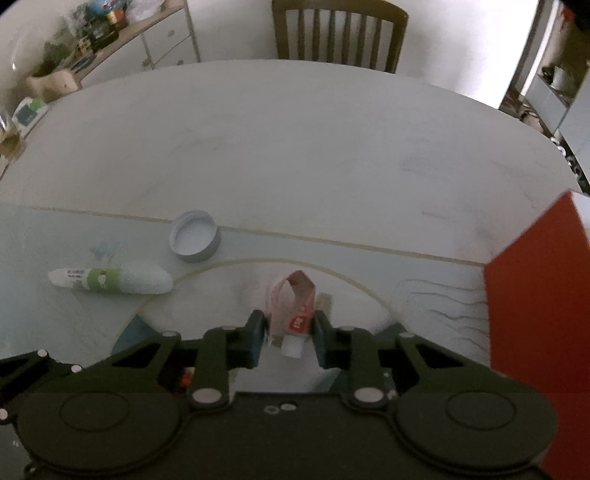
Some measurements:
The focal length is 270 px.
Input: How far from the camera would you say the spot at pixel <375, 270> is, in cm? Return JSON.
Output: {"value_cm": 18.2}
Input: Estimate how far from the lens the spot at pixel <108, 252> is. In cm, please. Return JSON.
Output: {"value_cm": 19.2}
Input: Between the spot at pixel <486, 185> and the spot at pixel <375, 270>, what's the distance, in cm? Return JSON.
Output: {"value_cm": 14.6}
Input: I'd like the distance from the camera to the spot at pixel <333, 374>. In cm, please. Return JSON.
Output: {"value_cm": 15.4}
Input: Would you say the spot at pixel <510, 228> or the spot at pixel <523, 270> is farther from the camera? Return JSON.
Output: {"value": "spot at pixel <510, 228>"}
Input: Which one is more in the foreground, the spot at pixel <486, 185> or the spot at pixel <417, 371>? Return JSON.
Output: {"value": "spot at pixel <417, 371>"}
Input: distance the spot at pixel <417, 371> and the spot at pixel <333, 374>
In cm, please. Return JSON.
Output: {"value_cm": 10.0}
